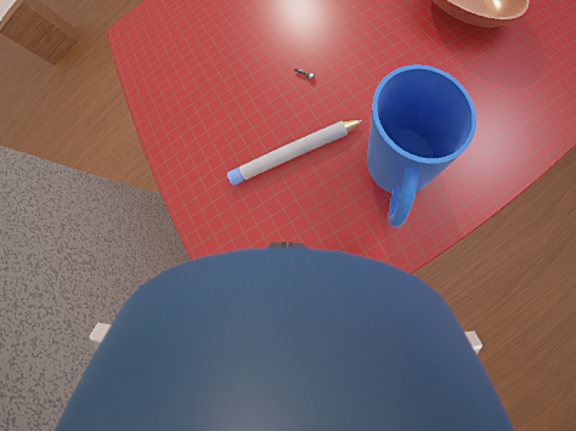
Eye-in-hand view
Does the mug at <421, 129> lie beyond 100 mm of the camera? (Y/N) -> Y
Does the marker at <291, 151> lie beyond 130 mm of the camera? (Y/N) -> Y
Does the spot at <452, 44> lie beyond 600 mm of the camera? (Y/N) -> N
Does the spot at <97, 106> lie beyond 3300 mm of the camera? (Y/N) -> N
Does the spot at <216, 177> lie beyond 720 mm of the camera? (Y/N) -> N
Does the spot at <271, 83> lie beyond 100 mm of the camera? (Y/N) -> Y
